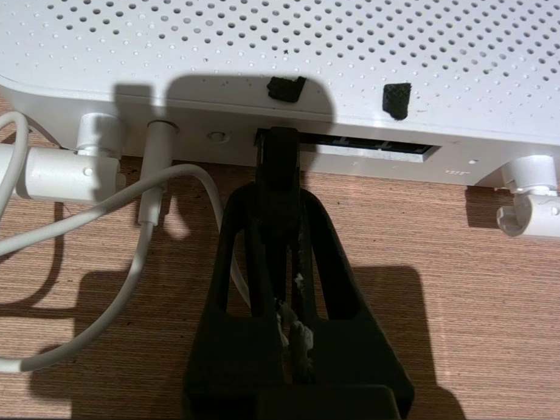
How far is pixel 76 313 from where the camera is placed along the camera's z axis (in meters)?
0.113

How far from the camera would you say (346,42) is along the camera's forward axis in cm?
11.2

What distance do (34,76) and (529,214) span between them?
0.451ft

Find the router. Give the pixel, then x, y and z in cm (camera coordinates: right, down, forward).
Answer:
[274,47], at (-0.2, -4.4, 10.7)

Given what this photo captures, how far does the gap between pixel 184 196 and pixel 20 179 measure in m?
0.049

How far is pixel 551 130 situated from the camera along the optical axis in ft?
0.371

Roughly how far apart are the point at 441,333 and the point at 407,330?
1.2 centimetres

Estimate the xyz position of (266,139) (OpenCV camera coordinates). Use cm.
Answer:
(-0.4, -1.9, 10.8)

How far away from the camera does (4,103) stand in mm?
127

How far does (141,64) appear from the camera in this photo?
9.8cm

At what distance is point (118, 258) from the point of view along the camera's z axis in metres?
0.120

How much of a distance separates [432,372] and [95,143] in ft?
0.398

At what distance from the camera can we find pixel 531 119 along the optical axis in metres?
0.114

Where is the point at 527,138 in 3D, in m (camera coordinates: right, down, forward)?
(0.066, -0.019, 0.112)

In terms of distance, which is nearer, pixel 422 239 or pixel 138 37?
pixel 138 37

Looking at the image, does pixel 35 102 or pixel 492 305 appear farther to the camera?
pixel 492 305

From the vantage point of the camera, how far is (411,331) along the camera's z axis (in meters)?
0.131

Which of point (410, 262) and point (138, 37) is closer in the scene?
point (138, 37)
